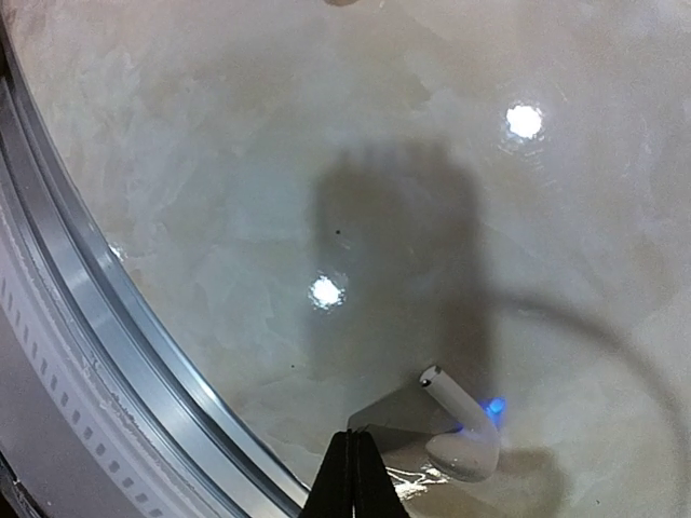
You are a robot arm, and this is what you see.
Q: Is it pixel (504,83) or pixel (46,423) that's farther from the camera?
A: pixel (46,423)
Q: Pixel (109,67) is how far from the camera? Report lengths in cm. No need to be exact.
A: 10 cm
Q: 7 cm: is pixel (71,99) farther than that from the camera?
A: yes
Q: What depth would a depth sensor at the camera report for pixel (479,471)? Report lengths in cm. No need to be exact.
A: 9 cm
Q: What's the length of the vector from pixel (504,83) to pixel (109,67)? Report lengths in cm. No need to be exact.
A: 12 cm
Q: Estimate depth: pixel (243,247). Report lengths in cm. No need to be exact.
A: 9 cm
